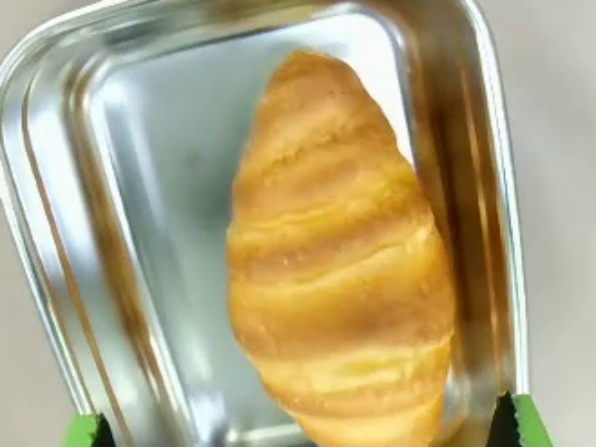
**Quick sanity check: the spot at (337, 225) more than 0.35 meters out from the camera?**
no

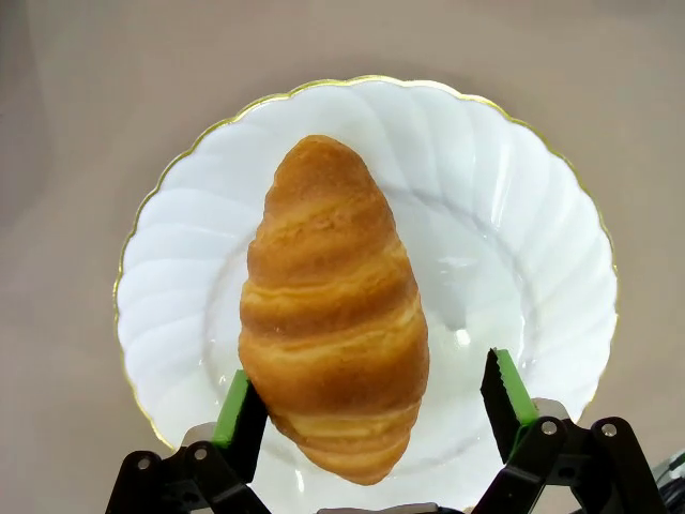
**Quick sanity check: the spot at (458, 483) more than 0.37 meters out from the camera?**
no

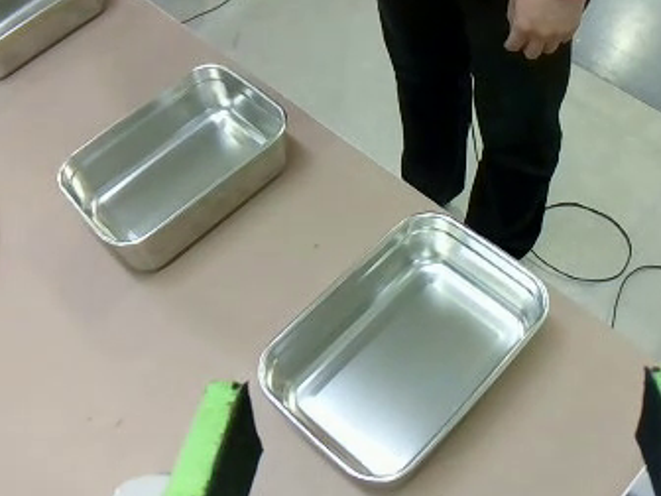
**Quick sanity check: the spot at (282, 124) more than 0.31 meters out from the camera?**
yes

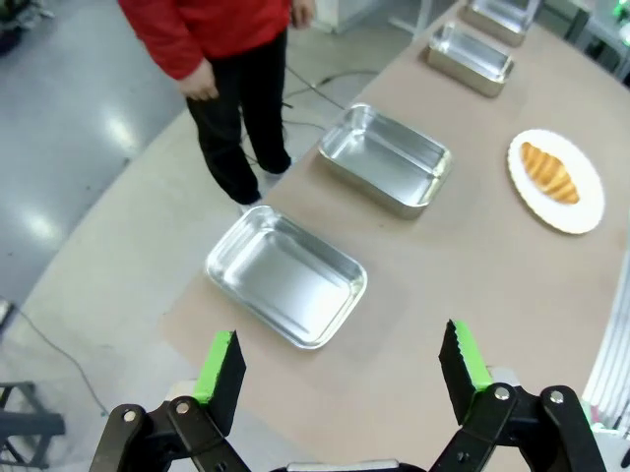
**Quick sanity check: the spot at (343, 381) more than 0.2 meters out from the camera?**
yes

